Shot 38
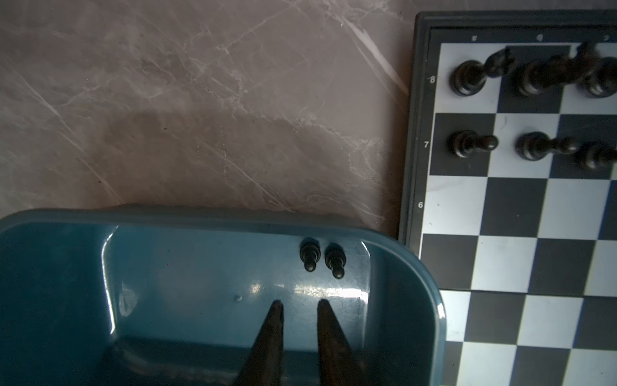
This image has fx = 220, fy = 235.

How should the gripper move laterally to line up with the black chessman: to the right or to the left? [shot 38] right
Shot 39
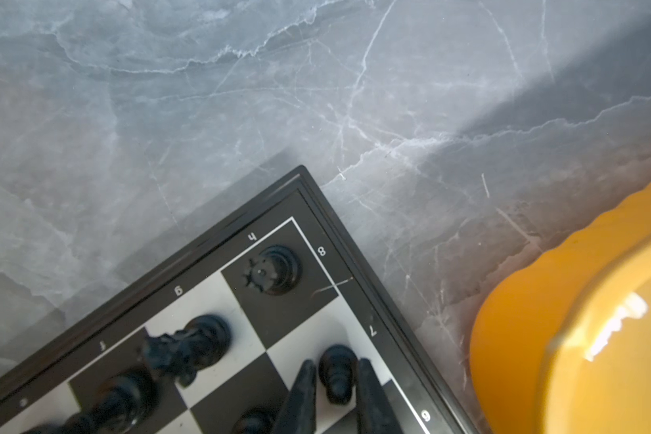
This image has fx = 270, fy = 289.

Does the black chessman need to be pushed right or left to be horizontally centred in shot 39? right
